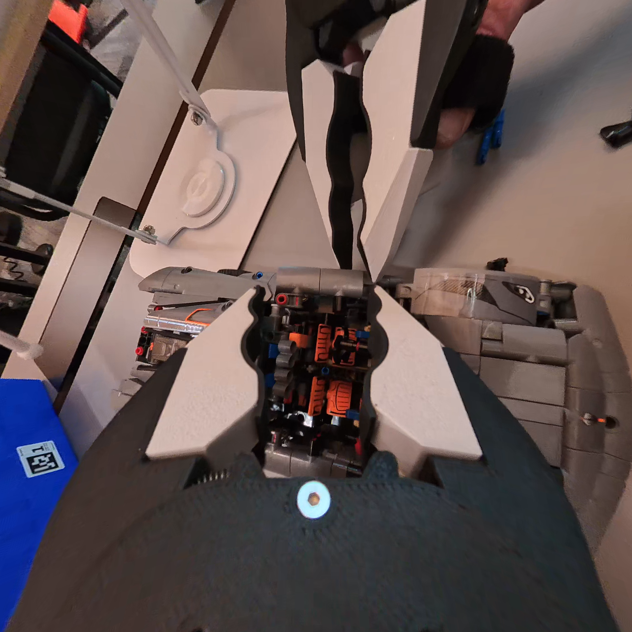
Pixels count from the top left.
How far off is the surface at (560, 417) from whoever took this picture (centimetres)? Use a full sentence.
The camera sees the surface at (560, 417) at a depth of 10.9 centimetres.
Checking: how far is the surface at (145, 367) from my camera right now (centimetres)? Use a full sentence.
The surface at (145, 367) appears at a camera distance of 18.3 centimetres.
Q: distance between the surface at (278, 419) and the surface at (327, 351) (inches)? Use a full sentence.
The actual distance between the surface at (278, 419) and the surface at (327, 351) is close to 1.9 inches.
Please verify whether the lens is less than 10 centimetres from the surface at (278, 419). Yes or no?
no
